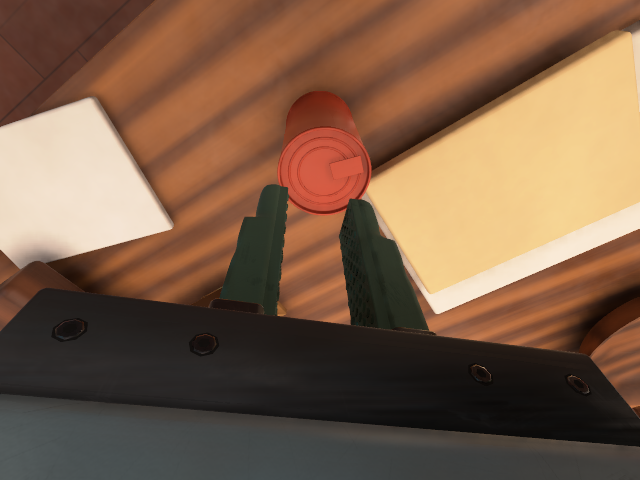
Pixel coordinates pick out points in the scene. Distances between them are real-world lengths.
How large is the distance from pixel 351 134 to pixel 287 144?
4.6cm

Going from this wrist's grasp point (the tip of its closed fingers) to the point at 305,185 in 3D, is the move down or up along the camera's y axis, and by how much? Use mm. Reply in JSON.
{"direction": "up", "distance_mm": 31}

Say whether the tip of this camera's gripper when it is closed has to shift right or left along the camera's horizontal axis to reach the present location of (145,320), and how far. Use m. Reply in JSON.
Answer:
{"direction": "left", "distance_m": 0.028}

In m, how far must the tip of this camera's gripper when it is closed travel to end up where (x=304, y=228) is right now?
0.290

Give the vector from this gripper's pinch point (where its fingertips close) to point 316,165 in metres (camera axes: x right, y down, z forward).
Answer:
(0.000, -0.044, 0.110)

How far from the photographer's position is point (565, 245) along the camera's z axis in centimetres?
44.0

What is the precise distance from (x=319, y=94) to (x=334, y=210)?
0.428ft

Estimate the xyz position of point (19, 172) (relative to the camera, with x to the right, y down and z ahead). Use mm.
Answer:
(-327, -73, 377)

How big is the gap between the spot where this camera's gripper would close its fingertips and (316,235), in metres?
0.296

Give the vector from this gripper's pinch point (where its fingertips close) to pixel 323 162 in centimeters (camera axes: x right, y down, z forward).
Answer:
(0.5, -4.6, 10.9)

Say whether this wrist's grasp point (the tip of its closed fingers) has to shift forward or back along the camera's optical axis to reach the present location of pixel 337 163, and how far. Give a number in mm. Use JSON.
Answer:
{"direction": "forward", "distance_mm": 108}

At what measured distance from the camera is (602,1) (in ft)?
1.035

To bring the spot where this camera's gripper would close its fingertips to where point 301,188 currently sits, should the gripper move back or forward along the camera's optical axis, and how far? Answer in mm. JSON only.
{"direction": "forward", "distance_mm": 121}

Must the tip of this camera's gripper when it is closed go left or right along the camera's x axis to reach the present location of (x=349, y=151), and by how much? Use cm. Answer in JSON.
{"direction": "right", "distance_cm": 2.4}

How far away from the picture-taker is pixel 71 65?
3.405ft

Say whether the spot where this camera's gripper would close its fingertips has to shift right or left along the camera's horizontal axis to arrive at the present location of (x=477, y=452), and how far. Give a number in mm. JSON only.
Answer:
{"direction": "right", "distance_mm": 26}

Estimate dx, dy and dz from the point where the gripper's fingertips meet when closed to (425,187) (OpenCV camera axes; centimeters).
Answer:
(11.3, -4.3, 21.2)

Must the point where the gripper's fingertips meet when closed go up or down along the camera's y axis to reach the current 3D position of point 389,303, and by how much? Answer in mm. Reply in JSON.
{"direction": "down", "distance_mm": 30}

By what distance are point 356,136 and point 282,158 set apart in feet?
0.190

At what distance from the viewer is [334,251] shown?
0.464 m
